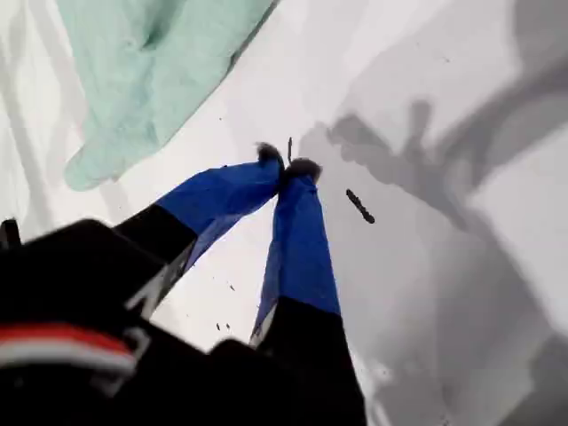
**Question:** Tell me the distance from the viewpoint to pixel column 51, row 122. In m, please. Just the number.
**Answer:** 0.444

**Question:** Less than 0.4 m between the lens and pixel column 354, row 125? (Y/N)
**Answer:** Y

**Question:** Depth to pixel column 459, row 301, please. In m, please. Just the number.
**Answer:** 0.185

